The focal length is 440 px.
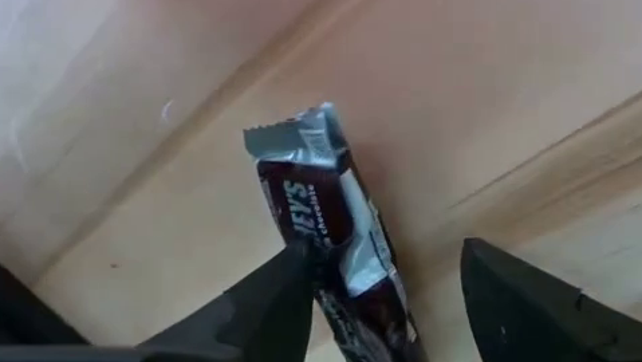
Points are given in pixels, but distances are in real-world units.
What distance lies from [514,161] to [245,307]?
0.06m

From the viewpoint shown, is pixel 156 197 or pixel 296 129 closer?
pixel 296 129

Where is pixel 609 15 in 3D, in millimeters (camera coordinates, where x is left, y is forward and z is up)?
(-53, 76, 31)

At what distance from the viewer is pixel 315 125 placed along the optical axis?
0.09m

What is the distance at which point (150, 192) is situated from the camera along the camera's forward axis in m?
0.12

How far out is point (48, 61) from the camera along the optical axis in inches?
4.55

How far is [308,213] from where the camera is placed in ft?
0.32

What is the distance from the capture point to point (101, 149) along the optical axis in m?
0.12

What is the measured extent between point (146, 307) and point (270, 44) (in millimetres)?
99

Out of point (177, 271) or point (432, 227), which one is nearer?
point (432, 227)

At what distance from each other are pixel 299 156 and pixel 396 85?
0.085 ft

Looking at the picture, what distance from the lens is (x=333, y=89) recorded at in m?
0.10

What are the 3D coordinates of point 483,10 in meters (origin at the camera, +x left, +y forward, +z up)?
(-0.032, 0.082, 0.033)

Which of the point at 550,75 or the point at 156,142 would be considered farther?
the point at 156,142

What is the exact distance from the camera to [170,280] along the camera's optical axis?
0.14 m

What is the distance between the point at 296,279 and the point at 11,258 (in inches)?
4.87

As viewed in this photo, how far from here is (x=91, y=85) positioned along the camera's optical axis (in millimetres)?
115
